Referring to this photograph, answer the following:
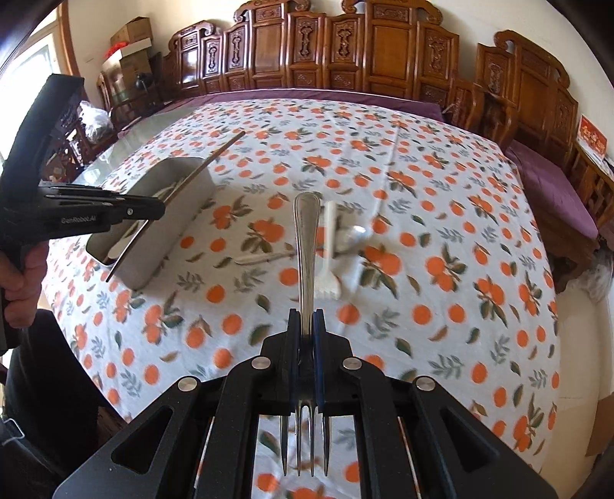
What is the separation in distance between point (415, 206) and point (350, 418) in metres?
0.267

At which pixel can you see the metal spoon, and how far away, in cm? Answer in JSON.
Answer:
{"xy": [269, 256], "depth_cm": 25.8}

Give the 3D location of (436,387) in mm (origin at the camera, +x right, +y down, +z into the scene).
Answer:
(44, 43, 63)

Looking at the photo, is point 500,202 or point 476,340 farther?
point 500,202

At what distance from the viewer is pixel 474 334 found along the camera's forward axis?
18.5 cm

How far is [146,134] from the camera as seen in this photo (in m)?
0.620

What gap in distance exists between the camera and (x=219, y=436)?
0.149 feet

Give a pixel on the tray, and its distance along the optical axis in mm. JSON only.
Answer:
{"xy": [169, 215], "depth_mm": 259}

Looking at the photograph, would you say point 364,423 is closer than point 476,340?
Yes

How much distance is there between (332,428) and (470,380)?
13.4 centimetres

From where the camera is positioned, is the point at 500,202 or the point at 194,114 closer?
the point at 500,202

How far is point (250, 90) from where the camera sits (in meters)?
1.210

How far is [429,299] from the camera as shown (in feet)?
0.703

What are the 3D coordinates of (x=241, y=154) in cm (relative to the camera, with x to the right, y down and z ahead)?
(-12.0, -19.6, 40.3)

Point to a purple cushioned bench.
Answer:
(549, 184)

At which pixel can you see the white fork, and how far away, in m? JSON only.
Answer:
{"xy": [329, 253], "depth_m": 0.252}

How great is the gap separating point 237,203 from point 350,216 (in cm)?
15.6

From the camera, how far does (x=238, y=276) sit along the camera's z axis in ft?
0.807

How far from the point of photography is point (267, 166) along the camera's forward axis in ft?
1.204

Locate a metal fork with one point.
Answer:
(306, 246)

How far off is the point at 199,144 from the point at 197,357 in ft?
1.539

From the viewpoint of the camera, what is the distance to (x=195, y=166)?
1.066 ft
